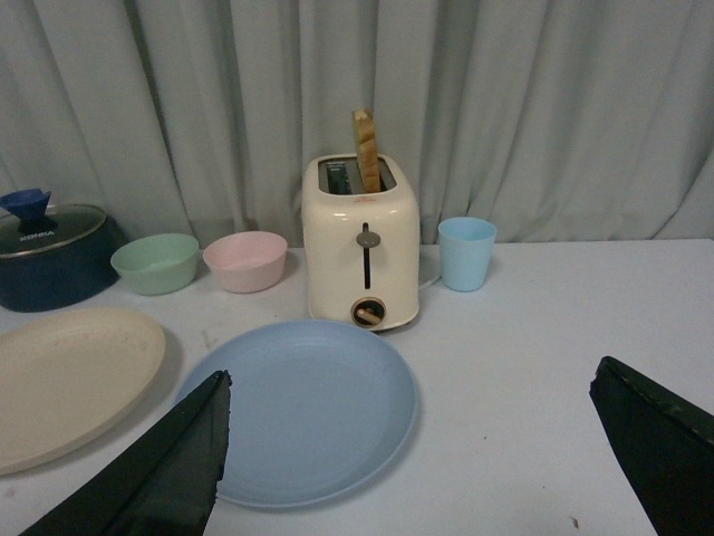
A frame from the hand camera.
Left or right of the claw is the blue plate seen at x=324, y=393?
Left

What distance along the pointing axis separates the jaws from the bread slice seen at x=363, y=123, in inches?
~17.4 inches

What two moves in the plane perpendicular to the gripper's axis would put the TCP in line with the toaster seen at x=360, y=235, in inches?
Left: 0.2 inches / down: 4.8 inches

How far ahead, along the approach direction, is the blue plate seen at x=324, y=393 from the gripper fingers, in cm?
~24.9 centimeters

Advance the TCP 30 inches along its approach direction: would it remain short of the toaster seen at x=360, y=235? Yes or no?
No

